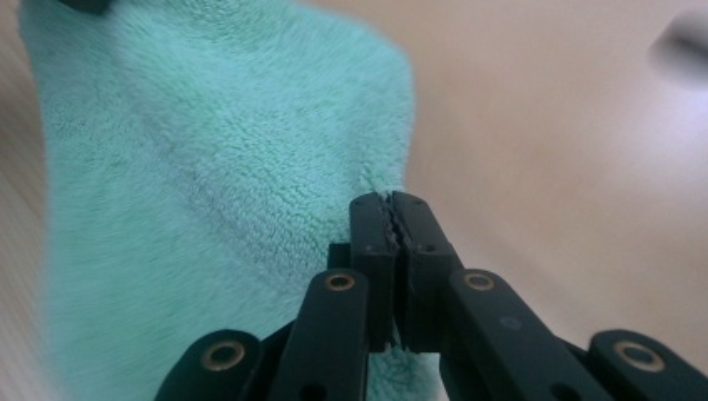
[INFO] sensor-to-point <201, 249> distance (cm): 18
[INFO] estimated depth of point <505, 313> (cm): 6
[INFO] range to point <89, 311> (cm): 18
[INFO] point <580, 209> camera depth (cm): 21
